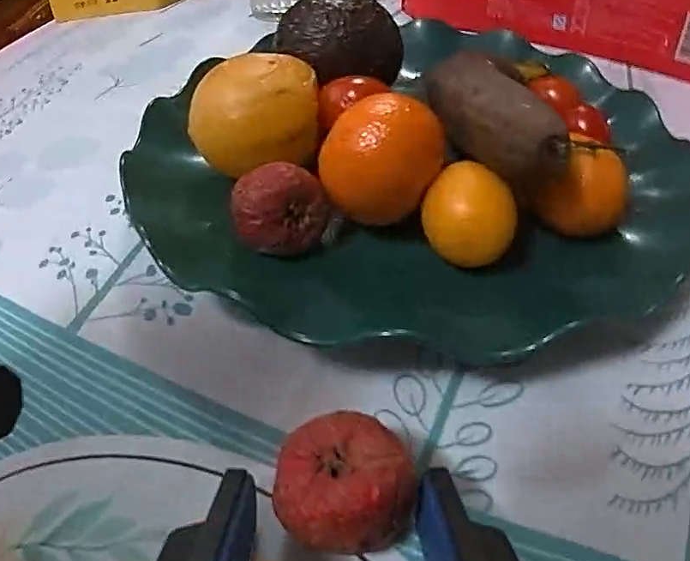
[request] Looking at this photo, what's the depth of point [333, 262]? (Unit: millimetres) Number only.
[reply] 174
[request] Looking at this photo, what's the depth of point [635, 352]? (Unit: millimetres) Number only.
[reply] 149
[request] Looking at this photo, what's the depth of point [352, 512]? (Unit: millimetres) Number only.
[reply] 98
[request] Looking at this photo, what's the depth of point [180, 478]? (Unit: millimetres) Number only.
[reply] 128
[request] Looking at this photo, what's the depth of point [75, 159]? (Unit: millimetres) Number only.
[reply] 250
